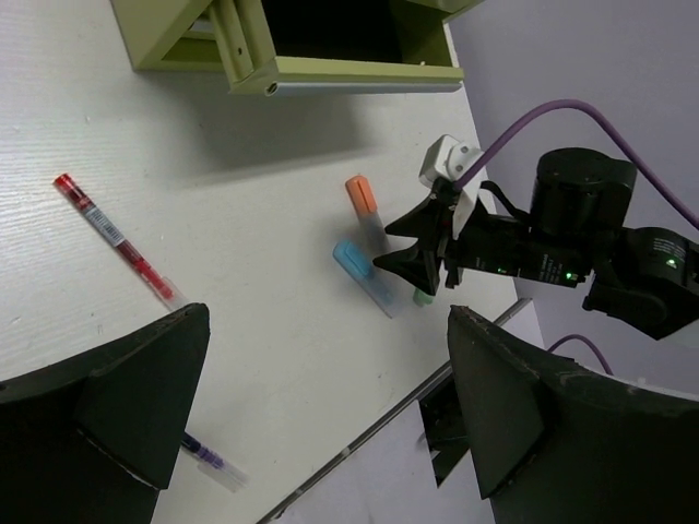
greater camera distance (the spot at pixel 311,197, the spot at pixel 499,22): spot at pixel 499,22
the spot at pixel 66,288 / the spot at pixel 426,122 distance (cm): 50.8
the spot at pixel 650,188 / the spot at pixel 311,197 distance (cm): 52.9
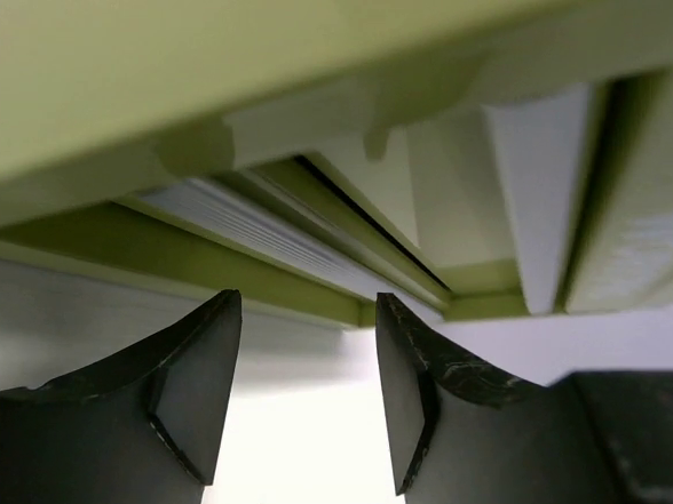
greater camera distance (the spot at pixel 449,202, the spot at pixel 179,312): spot at pixel 179,312
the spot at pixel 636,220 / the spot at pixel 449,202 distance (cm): 4.6
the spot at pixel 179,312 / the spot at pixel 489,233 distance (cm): 12.3
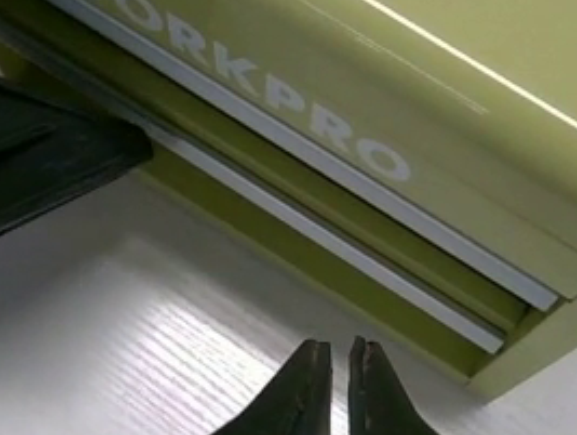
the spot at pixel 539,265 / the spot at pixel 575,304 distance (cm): 1.7
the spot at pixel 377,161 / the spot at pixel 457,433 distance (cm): 17.6
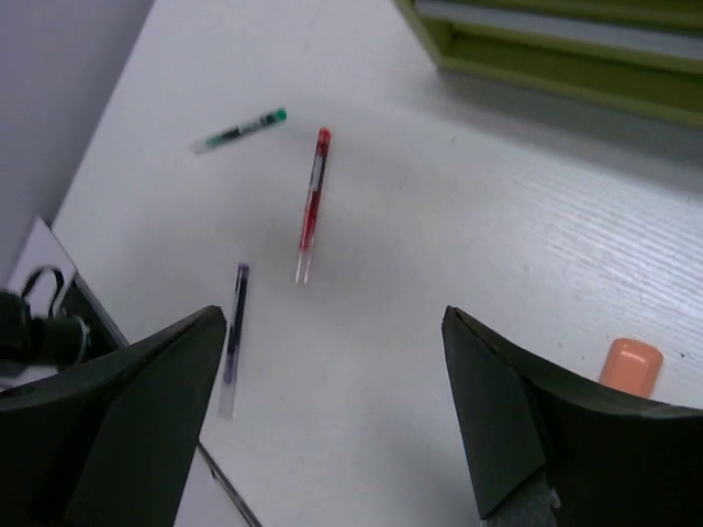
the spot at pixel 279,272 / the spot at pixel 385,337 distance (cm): 12.5
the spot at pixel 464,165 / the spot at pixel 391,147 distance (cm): 6.7
